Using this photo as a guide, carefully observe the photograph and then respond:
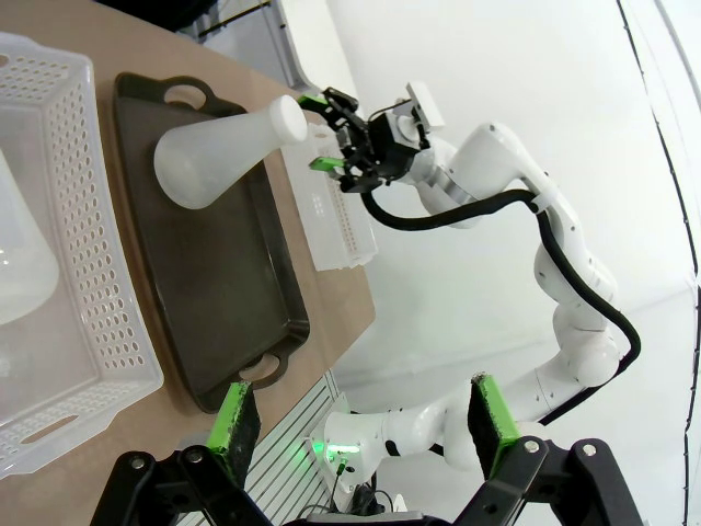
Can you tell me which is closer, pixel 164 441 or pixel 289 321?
pixel 164 441

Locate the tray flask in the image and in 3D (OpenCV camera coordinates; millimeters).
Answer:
[225,153], at (-132, -121, 395)

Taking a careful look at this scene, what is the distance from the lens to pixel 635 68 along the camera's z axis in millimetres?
1364

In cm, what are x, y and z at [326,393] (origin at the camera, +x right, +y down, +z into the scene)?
(-6.1, 33.1, 101.6)

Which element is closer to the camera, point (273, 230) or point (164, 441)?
point (164, 441)

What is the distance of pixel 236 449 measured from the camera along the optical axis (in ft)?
0.352

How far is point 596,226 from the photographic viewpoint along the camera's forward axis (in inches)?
63.39

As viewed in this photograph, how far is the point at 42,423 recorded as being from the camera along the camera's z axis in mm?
211

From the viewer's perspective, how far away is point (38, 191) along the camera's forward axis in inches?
10.44

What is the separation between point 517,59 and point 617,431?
2095 millimetres

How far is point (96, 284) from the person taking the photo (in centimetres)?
27.8

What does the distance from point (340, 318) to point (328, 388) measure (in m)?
0.291

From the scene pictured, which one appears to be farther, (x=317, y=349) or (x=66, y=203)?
(x=317, y=349)

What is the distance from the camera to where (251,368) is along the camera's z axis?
49.7cm

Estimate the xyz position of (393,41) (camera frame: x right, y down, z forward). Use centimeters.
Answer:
(18.8, -97.7, 150.9)

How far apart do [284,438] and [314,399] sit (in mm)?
175

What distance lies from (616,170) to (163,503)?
1997 millimetres

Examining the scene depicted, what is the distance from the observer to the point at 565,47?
140.2cm
